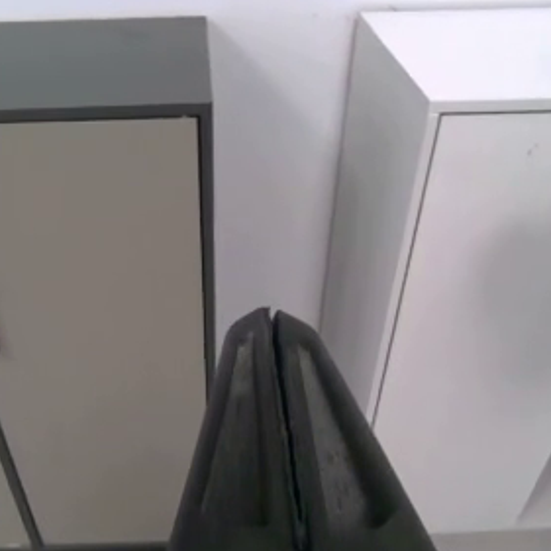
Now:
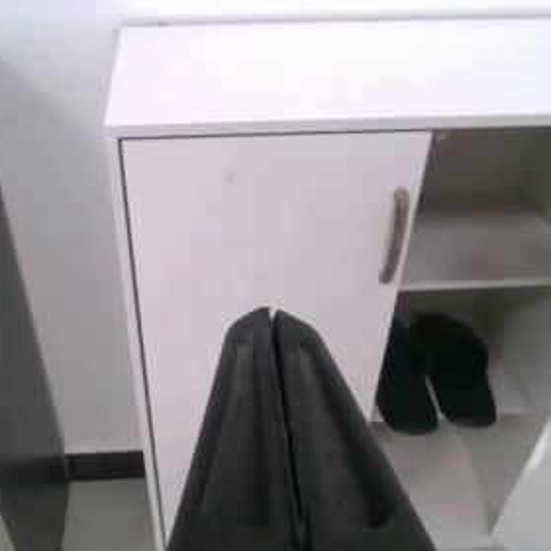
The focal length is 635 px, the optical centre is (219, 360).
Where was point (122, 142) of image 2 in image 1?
[442, 117]
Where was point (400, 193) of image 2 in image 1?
out of view
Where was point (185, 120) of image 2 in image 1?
[504, 99]
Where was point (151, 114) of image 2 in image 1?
[466, 93]
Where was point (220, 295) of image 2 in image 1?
[486, 268]
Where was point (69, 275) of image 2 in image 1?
[259, 255]
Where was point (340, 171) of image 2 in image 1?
out of view
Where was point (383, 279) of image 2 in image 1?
out of view
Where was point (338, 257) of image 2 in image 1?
out of view
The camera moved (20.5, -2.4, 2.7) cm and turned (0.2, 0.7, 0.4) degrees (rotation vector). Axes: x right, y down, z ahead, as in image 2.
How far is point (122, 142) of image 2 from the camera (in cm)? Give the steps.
In image 1: (442, 117)
Lens distortion: small
Without the rotation = (442, 117) rotated by (-0.2, -0.7, -0.4) degrees = (431, 119)
Shift in x = 431 − 122 = 309 px
Pixels from centre = 431 − 219 = 212 px
Depth = (focal length × move right − pixels from centre × move ahead) ÷ shift = (635 × 20.5 − 212 × 2.7) ÷ 309 = (13017.5 − 572.4) ÷ 309 = 12445.1 ÷ 309 = 40.3 cm
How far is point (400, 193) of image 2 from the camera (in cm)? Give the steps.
In image 1: out of view, so can't triangulate
Depth ≈ 43.0 cm
